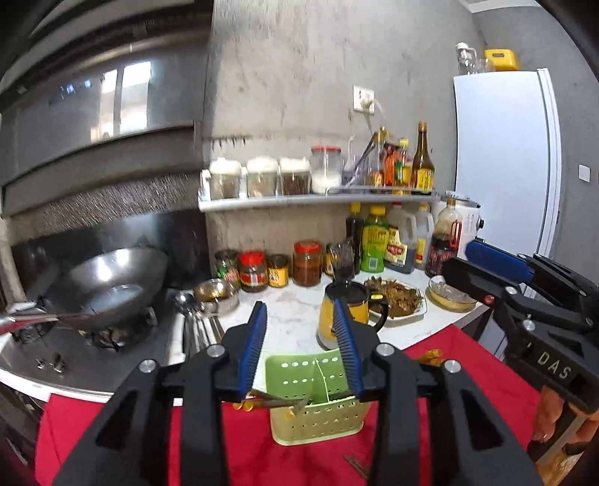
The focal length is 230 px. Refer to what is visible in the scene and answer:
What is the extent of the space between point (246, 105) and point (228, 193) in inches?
10.76

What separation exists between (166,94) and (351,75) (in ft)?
1.912

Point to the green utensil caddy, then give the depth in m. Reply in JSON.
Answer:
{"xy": [318, 405], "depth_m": 0.214}

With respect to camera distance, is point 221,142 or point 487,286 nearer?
point 487,286

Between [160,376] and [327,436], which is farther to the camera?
[327,436]

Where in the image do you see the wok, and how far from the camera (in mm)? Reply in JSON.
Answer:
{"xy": [109, 288], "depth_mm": 481}

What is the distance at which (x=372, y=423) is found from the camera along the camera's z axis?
281 mm

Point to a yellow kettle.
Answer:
(346, 300)

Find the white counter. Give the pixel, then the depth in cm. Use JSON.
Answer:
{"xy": [295, 311], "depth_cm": 59.9}

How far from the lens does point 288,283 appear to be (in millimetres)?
738

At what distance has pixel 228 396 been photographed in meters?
0.065

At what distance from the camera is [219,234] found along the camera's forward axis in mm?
660

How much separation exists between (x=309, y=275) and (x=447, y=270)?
0.596 metres

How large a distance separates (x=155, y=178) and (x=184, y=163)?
0.105 metres

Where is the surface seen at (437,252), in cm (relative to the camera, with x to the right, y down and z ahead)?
(48.9, 0.2, 71.1)

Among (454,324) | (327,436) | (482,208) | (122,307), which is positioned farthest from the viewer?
(482,208)

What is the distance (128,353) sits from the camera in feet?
1.213

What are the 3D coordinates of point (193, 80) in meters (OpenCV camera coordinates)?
(-0.272, -0.444, 0.426)

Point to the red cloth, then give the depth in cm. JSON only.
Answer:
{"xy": [478, 377], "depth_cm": 31.6}

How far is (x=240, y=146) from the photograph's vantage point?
0.589 metres

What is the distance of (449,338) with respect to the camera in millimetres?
445

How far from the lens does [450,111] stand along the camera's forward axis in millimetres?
767
